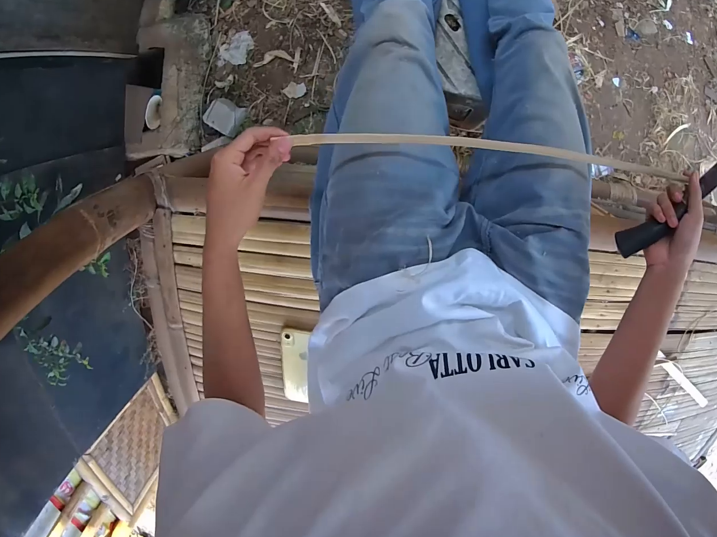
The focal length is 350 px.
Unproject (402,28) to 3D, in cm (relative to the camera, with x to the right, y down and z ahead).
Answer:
(4.5, -27.6, 33.1)

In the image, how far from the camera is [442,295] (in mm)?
309

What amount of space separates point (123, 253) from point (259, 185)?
1140 millimetres

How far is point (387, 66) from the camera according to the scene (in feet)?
1.142

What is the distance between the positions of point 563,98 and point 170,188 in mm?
562

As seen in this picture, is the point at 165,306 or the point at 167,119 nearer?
the point at 165,306

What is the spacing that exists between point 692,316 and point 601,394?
388 mm

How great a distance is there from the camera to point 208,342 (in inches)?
13.72

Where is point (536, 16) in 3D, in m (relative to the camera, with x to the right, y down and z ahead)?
(0.234, -0.342, 0.334)

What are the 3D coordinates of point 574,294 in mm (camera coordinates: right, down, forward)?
(248, 34, 348)

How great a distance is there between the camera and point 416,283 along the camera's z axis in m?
0.330

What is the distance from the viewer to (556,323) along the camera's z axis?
334 mm

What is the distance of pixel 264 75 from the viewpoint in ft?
3.255

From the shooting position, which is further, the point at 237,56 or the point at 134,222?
the point at 237,56

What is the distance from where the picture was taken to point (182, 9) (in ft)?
3.072

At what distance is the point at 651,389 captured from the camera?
0.510 metres

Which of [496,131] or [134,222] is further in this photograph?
[134,222]

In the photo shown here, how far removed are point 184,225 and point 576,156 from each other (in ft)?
1.831

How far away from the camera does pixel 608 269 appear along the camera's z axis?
43.8 centimetres

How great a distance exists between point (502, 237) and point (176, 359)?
59.8cm

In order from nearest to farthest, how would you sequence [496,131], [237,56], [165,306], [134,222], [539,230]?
[539,230] < [496,131] < [134,222] < [165,306] < [237,56]

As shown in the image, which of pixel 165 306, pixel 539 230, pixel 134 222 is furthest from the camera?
pixel 165 306

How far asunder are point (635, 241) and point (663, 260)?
44mm
